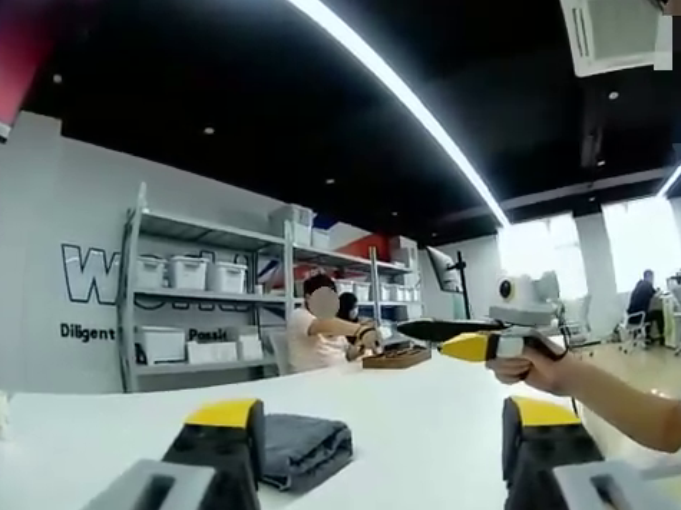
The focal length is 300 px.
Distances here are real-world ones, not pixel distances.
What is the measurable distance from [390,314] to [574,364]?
499.1cm

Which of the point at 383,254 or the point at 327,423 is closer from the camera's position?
the point at 327,423

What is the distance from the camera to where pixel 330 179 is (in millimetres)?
4057

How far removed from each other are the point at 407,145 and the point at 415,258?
8.322 ft

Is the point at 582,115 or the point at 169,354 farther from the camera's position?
the point at 582,115

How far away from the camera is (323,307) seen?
188.3cm

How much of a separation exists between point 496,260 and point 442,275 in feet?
14.55

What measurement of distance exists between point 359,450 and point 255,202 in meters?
3.57

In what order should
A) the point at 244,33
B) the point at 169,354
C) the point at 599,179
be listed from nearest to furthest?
the point at 244,33 < the point at 169,354 < the point at 599,179

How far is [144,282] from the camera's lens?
1.99 metres

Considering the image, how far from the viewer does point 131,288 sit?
1.73 meters

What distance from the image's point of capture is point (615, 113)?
2.37m

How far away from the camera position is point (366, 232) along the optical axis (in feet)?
19.17

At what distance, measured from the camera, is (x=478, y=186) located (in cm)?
381.4

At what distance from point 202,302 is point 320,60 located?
2505mm

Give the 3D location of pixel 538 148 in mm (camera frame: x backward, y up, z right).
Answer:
(-3516, 1614, 2811)

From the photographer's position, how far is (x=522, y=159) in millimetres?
3876

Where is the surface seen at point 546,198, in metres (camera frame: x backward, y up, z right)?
(-4.905, 1.188, 4.032)

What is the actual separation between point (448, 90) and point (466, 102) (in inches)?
12.04

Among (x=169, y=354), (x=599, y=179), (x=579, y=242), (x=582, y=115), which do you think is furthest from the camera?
(x=579, y=242)

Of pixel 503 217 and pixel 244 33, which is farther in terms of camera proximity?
pixel 503 217

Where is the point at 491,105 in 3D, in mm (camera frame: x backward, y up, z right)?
(-2781, 1712, 1619)

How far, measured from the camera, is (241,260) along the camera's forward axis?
3290 mm
